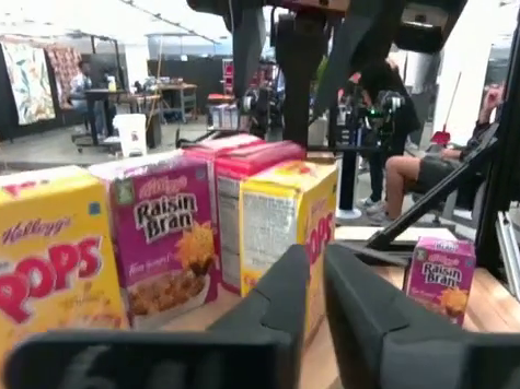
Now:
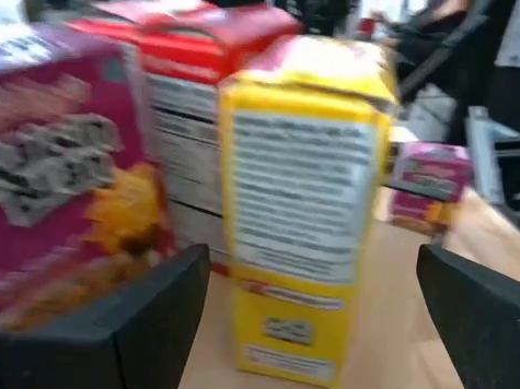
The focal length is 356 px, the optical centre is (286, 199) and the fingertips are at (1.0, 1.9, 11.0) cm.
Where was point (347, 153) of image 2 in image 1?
[286, 210]
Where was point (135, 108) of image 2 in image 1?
[210, 193]
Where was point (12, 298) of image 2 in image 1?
[137, 279]
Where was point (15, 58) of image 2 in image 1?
[166, 167]
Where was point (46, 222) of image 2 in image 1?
[159, 243]
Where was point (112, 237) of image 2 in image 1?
[187, 260]
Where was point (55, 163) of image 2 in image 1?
[169, 215]
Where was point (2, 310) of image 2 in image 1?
[131, 284]
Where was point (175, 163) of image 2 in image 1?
[226, 224]
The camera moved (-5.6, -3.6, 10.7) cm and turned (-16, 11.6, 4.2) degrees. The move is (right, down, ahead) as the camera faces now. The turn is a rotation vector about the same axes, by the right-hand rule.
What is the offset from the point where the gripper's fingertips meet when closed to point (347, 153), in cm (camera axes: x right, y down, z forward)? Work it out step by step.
Same point in image 1: (286, 210)
Lens distortion: small
Without the rotation = (286, 210) rotated by (16, -11.6, -4.2) degrees = (208, 110)
Shift in x = 208 - 347 = -139 px
Pixels from centre = 208 - 286 = -78 px
Depth = (focal length · move right - pixels from centre · move ahead) / shift = (356 · (-5.6) - (-78) · 10.7) / (-139) = (-1993.6 - (-834.6)) / (-139) = -1159 / (-139) = 8.3 cm
Right of the camera = (x - centre x) · depth / focal length = (347 - 286) · 8.3 / 356 = 1.4 cm
Down from the camera = (y - centre y) · depth / focal length = (153 - 199) · 8.3 / 356 = -1.1 cm
Offset = (right, down, depth) - fingertips = (1.4, -1.1, 8.3) - (1.0, 1.9, 11.0) = (0.4, -3.0, -2.7) cm
If I closed now, would that point be between the fingertips? no
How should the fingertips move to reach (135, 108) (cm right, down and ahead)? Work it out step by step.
Same point in image 1: (210, 193)
Lens distortion: small, but the parallax is too slight for a reliable depth
Estimated depth ≈ 14.0 cm
Right of the camera = (x - centre x) · depth / focal length = (135 - 286) · 14.0 / 356 = -5.9 cm
Down from the camera = (y - centre y) · depth / focal length = (108 - 199) · 14.0 / 356 = -3.6 cm
Offset = (right, down, depth) - fingertips = (-5.9, -3.6, 14.0) - (1.0, 1.9, 11.0) = (-6.9, -5.5, 3.0) cm
If I closed now, would that point be between the fingertips? no
